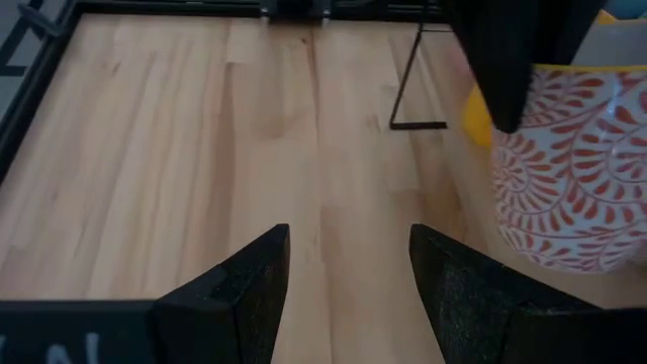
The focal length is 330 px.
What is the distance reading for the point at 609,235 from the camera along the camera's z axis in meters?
0.149

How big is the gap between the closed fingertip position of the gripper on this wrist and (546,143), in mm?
95

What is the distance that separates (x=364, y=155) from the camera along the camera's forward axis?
45.9cm

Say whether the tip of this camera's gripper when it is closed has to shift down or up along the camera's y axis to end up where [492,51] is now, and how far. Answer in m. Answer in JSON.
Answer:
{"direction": "up", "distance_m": 0.071}

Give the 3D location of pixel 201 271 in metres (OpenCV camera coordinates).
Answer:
(-0.138, 0.096, 0.363)

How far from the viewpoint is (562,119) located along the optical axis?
0.128 m

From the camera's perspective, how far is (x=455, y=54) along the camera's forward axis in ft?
1.916

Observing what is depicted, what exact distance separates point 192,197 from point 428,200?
30.2cm

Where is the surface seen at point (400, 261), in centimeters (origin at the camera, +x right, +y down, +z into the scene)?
(8.9, 9.0, 39.0)

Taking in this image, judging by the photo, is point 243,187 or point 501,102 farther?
point 243,187

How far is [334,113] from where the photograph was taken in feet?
1.616

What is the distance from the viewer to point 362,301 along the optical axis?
0.363m

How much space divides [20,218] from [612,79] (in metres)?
0.527

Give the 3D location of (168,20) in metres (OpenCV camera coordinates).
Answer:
(-0.276, -0.288, 0.567)

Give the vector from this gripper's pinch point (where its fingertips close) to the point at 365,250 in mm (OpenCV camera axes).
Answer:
(37, 58, 282)

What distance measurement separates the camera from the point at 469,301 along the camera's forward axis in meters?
0.072

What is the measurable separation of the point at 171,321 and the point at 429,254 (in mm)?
71

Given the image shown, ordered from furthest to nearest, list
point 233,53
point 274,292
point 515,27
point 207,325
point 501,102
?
point 233,53, point 501,102, point 515,27, point 274,292, point 207,325

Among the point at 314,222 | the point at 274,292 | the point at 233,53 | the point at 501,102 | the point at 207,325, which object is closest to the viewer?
the point at 207,325

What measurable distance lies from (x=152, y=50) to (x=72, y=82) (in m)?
0.125

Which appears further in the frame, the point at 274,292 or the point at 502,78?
the point at 502,78

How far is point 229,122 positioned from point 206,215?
146 millimetres

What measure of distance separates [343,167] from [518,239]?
28.7 cm

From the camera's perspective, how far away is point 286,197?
1.367ft

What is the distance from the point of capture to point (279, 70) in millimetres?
529

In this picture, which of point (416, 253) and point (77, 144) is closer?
point (416, 253)

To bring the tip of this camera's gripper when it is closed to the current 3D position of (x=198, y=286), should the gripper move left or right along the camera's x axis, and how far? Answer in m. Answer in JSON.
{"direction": "left", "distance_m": 0.035}
